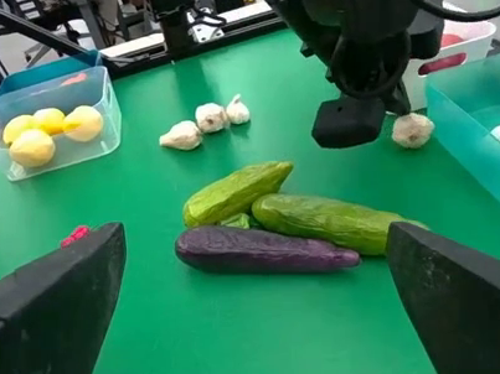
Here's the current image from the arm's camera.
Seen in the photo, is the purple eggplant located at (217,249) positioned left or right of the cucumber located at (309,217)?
left
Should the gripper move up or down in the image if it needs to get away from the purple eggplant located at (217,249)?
up
